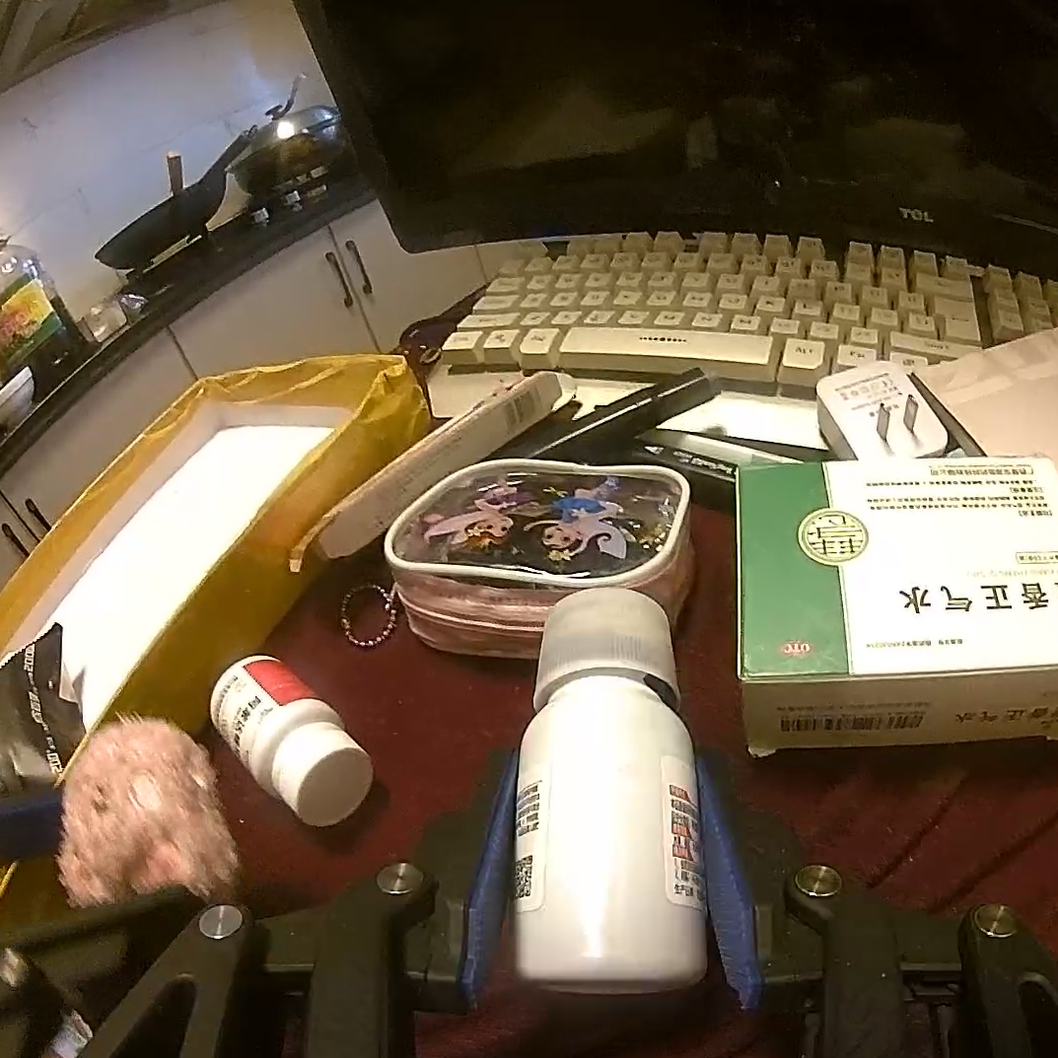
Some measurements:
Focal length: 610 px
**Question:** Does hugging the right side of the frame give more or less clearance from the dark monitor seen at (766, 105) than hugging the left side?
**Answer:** Less

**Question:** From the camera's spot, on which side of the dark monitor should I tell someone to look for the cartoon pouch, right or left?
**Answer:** Left

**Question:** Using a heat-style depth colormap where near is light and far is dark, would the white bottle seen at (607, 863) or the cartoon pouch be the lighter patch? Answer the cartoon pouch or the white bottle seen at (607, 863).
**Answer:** The white bottle

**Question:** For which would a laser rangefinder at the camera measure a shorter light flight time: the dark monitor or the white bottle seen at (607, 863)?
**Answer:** The white bottle

